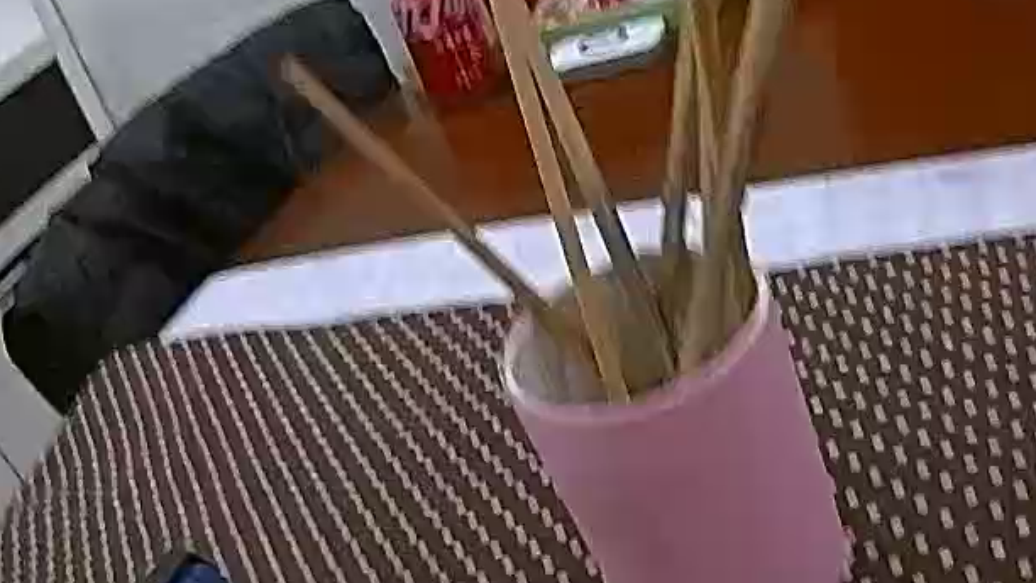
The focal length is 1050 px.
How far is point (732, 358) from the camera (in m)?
0.267
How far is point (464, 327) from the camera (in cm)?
54.0
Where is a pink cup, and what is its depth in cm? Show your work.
Pixel: (698, 494)
Endpoints: (568, 509), (815, 431)
Span in pixels = √((815 − 568)² + (509 − 431)²) = 259 px
True span ≈ 7.5 cm
Depth = focal length × true span ÷ span in pixels = 1050 × 7.5 ÷ 259 = 30.4 cm
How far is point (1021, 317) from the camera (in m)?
0.406
